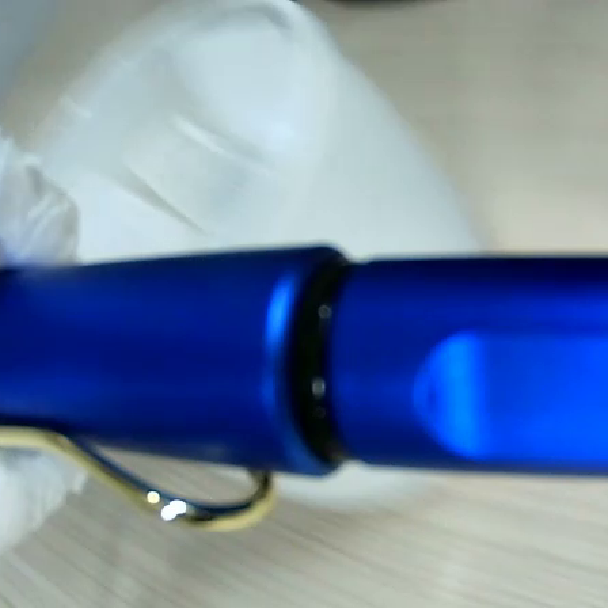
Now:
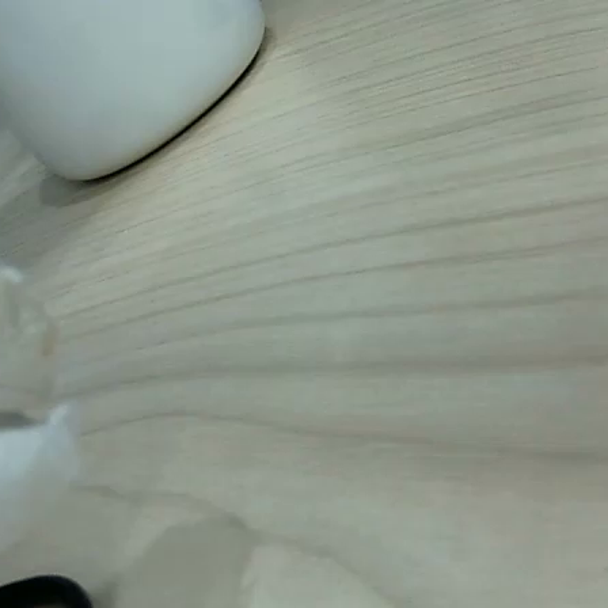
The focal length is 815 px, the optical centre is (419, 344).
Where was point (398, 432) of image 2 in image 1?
out of view
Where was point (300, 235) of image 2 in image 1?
out of view
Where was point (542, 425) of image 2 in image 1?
out of view
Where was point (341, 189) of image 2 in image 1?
out of view
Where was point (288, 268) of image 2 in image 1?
out of view
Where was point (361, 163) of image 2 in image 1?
out of view
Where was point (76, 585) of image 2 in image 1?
out of view
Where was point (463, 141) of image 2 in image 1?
out of view
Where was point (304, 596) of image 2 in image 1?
out of view
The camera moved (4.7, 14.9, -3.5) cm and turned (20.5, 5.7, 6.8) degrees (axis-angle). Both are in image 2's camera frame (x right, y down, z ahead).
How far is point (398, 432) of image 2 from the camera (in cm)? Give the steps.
Same point in image 1: out of view, so can't triangulate
Depth by eye ≈ 9.1 cm
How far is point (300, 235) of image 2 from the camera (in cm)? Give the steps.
Same point in image 1: out of view, so can't triangulate
Depth by eye ≈ 12.7 cm
